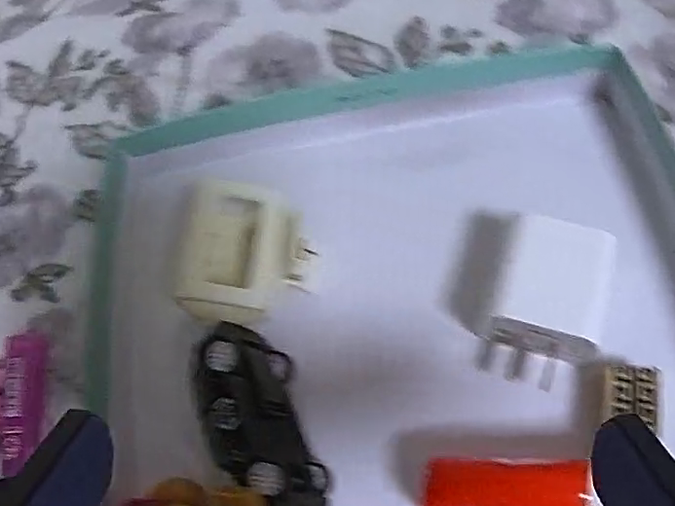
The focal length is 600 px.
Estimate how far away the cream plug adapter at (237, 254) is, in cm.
22.2
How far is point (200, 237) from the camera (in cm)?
21.7
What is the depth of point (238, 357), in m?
0.190
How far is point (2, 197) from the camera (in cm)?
29.0
